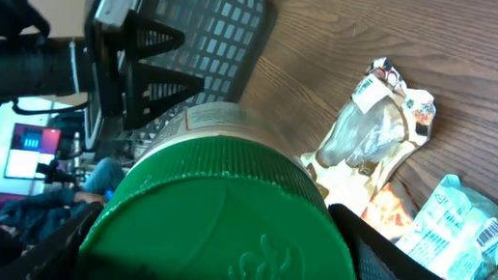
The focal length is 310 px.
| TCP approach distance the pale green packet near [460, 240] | 137mm |
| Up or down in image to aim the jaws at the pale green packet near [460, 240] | Down |
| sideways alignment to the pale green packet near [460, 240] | Right by 216mm |
